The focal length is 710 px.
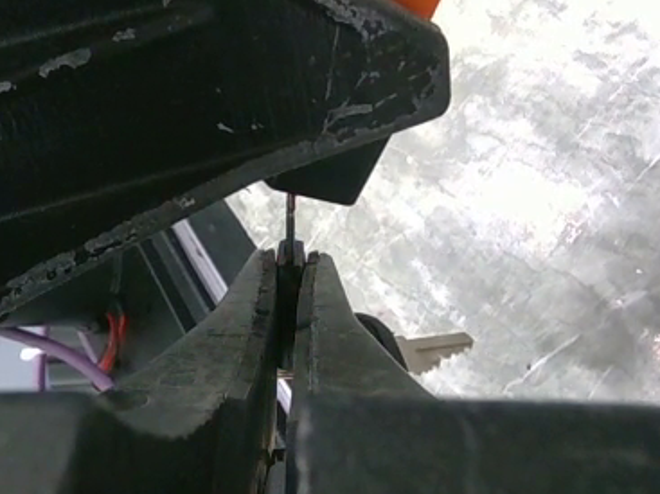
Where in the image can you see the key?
[290, 223]

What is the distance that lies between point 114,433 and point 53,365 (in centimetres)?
43.8

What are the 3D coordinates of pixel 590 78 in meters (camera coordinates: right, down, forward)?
(0.080, -0.052, 0.214)

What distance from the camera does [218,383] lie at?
3.22 inches

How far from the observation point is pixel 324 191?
4.28 inches

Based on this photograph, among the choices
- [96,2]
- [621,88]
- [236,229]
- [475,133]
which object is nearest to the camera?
[96,2]

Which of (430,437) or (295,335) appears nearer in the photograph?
(430,437)

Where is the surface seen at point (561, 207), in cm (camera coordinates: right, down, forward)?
(7.1, -1.2, 21.9)

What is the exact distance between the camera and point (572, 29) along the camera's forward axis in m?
0.219

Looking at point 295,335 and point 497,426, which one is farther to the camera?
point 295,335

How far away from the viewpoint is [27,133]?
3.08 inches

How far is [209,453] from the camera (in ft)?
0.160

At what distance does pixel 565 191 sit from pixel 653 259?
3.3 cm

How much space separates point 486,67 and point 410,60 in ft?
0.535

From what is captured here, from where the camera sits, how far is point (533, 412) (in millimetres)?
34

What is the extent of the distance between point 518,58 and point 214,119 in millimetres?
172

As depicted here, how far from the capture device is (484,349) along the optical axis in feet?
0.771

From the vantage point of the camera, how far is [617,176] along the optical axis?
0.679 feet
